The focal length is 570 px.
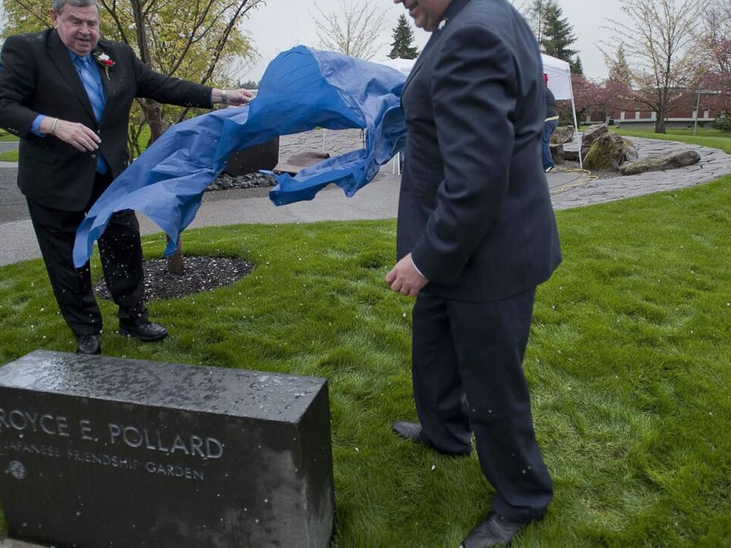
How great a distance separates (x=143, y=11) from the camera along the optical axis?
504cm

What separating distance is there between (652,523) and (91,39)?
11.7ft

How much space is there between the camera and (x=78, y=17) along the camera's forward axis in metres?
3.02

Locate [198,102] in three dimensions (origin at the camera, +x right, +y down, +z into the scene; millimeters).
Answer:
(-1084, -1120, 3716)

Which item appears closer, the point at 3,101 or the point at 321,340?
the point at 3,101

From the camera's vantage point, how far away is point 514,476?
2.11 metres

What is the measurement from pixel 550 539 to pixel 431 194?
137 cm

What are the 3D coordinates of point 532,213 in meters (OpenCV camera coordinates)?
(0.55, -0.20, 1.84)

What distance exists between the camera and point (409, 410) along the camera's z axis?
3029 mm

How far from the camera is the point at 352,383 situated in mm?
3291

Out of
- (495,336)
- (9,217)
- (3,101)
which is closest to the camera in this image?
(495,336)

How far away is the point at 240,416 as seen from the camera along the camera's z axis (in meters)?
1.77

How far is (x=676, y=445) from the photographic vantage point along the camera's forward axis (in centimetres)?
264

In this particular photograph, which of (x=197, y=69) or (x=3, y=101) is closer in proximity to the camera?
(x=3, y=101)

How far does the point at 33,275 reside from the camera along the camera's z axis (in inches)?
207

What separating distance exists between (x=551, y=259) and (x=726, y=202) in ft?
23.0

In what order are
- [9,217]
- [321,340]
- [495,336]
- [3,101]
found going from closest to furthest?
1. [495,336]
2. [3,101]
3. [321,340]
4. [9,217]

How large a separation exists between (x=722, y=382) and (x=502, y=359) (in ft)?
6.44

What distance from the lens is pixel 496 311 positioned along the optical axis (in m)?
1.88

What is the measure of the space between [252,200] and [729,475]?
854cm

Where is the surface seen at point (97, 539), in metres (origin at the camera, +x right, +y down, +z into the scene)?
(-0.97, 0.97, 2.11)

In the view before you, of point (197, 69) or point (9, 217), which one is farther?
point (9, 217)

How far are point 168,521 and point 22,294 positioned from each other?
3558 mm
